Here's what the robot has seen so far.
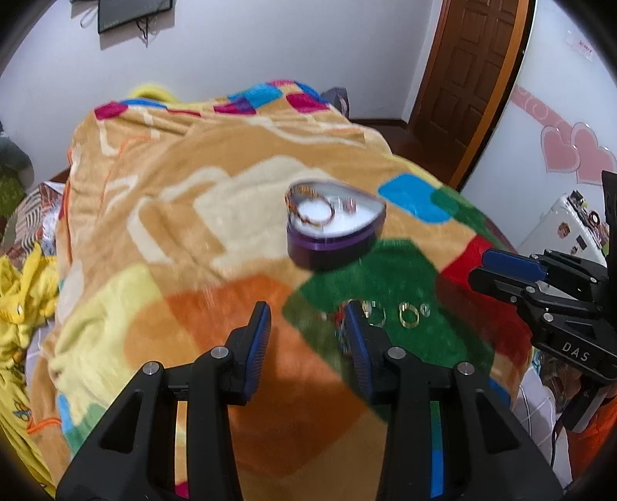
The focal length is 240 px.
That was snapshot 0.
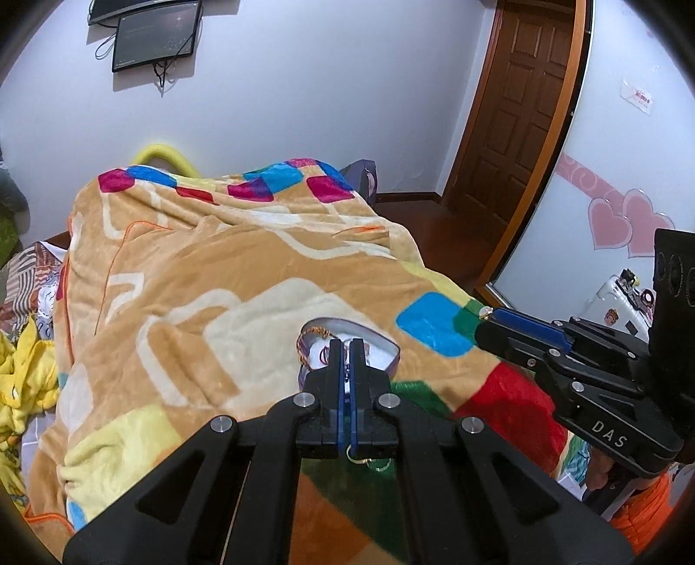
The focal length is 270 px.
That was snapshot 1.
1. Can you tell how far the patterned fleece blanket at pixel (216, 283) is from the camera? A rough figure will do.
roughly 0.30 meters
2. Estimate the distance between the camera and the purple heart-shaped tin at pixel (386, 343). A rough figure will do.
roughly 0.26 meters
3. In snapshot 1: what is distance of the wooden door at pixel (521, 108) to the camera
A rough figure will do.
roughly 1.25 meters
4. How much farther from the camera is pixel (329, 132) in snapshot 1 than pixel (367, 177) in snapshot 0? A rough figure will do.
1.07 meters
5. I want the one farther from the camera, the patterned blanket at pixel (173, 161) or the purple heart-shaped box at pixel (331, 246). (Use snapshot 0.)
the patterned blanket
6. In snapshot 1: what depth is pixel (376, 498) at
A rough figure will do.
roughly 0.16 meters
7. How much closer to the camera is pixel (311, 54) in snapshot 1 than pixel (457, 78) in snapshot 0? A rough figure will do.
0.21 meters
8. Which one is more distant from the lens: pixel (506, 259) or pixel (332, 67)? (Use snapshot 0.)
pixel (332, 67)
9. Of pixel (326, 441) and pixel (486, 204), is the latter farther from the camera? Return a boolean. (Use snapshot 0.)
true
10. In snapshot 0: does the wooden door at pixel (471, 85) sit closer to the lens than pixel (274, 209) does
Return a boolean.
false
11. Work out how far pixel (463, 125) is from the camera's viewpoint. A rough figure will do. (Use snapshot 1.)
roughly 1.73 meters
